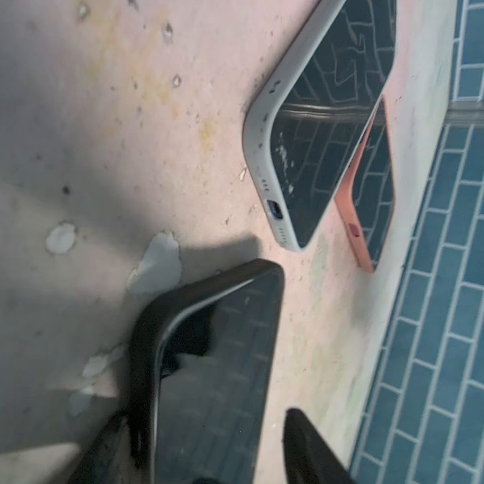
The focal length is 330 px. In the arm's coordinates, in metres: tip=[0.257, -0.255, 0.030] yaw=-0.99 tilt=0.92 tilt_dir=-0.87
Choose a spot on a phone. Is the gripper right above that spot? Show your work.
Phone: at (310, 112)
Spot straight below the gripper: (184, 413)
Gap right in the picture ~ 0.077 m
Gap up in the picture ~ 0.076 m
Picture right, in the arm's axes = (cos(yaw), sin(yaw)) = (cos(-0.99), sin(-0.99)) = (0.549, -0.836)
Picture up, in the arm's axes = (-sin(yaw), cos(yaw)) = (0.836, 0.549)
Move = gap right * picture right + gap up * picture up = 0.077 * (0.549, -0.836) + 0.076 * (0.836, 0.549) = (0.106, -0.023) m
New position = tip + move = (0.257, -0.255) + (0.106, -0.023) = (0.363, -0.278) m
Distance to move = sqrt(0.106**2 + (-0.023)**2) = 0.108 m
Lined up (within 0.02 m)? 0.108 >= 0.02, so no
